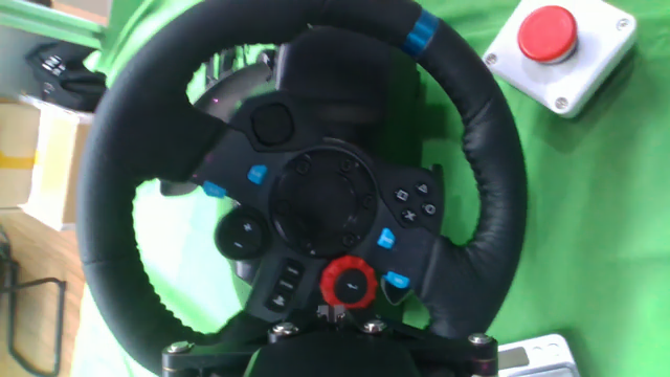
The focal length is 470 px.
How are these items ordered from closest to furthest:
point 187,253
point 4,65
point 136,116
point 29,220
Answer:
point 136,116 < point 187,253 < point 4,65 < point 29,220

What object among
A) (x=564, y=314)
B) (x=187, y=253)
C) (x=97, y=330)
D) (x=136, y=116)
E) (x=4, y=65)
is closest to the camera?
(x=136, y=116)

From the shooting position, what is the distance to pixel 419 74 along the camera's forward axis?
1.341ft

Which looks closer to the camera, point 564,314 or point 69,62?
point 564,314

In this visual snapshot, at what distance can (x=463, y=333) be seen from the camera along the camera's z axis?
1.004ft

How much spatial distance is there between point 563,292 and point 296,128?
0.247m

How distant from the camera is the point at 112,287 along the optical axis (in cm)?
24.9

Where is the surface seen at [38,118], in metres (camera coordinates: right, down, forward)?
(-0.992, -0.216, 1.572)

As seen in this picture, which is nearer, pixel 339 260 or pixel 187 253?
pixel 339 260

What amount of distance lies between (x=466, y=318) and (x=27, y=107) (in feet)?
5.509

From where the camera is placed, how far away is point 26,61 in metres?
1.583

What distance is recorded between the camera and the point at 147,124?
24.9 centimetres

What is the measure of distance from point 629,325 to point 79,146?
1562mm

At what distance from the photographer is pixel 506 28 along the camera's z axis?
32.8cm

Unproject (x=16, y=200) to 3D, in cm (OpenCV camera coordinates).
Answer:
(-107.2, 5.5, 158.0)

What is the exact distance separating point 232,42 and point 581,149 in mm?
269

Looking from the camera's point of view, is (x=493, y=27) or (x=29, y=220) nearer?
(x=493, y=27)

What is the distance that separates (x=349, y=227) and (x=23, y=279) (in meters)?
2.589

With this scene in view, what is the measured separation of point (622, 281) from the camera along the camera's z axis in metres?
0.348

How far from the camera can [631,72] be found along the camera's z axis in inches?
13.60

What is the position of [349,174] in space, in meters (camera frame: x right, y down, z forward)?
(0.007, -0.006, 0.299)

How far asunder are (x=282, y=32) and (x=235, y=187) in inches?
3.71

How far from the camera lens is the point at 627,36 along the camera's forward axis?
29.1 centimetres
